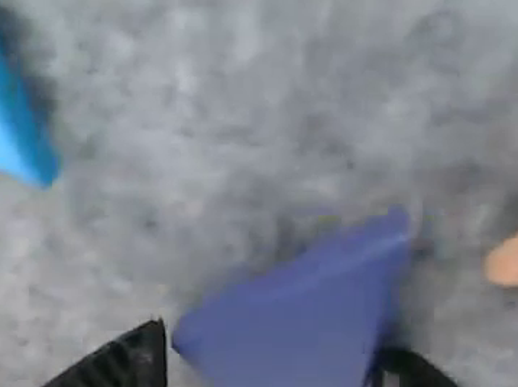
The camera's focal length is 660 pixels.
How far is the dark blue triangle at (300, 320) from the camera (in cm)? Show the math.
Actual size: about 3.0 cm
Edge pixels: (218, 290), (377, 349)
Size in the image = sqrt((377 - 218)^2 + (349 - 290)^2) = 170 px
Depth = focal length * actual size / size in the image = 660 * 3.0 / 170 = 11.6 cm
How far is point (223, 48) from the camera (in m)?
0.093
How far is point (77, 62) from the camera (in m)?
0.098
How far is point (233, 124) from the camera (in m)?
0.100
